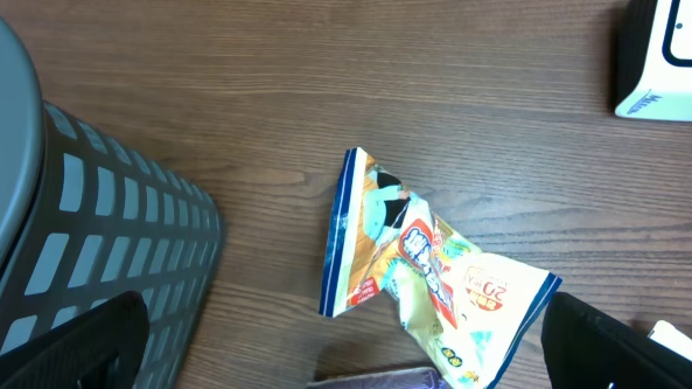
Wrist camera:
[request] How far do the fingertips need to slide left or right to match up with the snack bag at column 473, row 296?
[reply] Looks like 112 mm right.
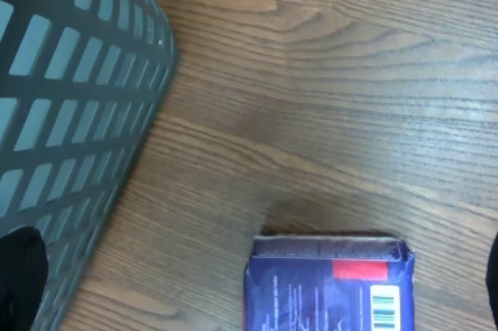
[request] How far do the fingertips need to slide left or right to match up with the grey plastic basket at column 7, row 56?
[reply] Looks like 97 mm left.
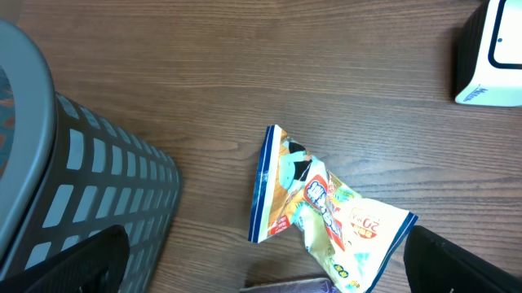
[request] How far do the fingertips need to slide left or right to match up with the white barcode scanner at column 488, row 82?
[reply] Looks like 261 mm right.
